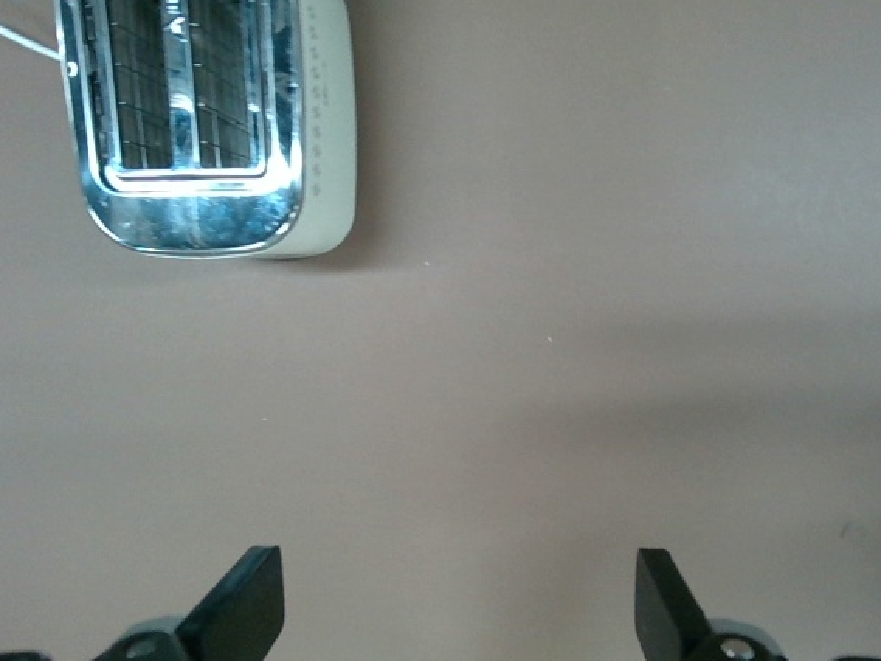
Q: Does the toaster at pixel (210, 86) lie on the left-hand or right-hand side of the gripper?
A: Hmm, left.
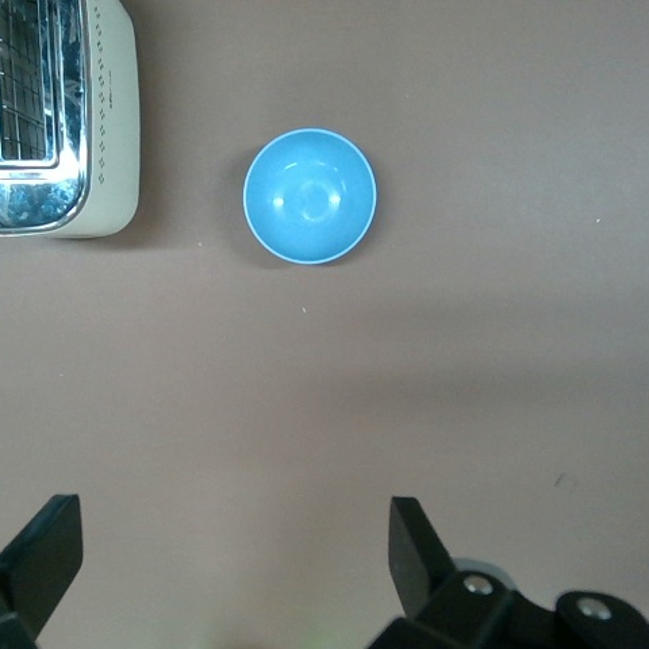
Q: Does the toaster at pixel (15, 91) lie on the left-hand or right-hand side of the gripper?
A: Hmm, left.
